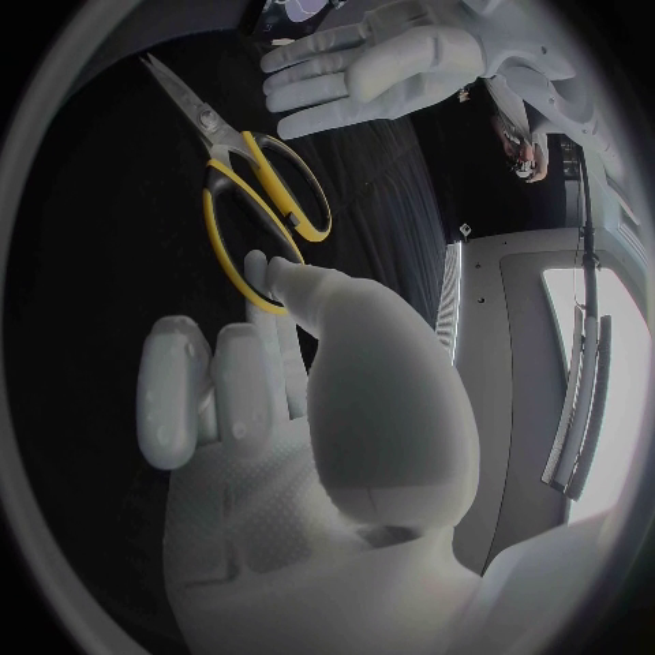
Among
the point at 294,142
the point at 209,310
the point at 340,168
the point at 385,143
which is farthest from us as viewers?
the point at 385,143

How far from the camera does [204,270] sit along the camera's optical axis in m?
0.34

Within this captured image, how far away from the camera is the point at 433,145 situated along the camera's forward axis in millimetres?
1585

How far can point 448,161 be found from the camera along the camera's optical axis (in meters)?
1.61

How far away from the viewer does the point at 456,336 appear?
57.12 inches

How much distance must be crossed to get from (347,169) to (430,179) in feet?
6.56

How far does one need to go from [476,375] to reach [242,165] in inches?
69.56

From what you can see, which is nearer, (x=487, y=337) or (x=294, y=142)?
(x=294, y=142)

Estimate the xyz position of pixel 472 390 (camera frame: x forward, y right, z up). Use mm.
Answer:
(1117, 1170, -400)

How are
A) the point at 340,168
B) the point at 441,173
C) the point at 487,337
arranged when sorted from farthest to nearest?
the point at 441,173 → the point at 487,337 → the point at 340,168

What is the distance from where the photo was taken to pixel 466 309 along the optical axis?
153.8 cm

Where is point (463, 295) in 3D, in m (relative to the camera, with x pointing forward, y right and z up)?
(1.644, 1.529, 0.272)

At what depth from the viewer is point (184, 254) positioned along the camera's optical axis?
1.007 feet

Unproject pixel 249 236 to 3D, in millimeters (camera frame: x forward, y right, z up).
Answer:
(412, -180, 177)

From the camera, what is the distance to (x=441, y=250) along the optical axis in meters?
1.97

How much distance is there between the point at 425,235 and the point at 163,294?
5.927ft

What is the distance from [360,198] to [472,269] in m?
1.94

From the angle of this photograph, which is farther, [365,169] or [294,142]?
[365,169]

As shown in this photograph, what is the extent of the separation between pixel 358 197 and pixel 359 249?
200 millimetres

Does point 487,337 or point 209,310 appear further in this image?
point 487,337

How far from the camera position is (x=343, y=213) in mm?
662

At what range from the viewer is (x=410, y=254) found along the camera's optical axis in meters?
1.15

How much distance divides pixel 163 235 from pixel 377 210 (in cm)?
89.9
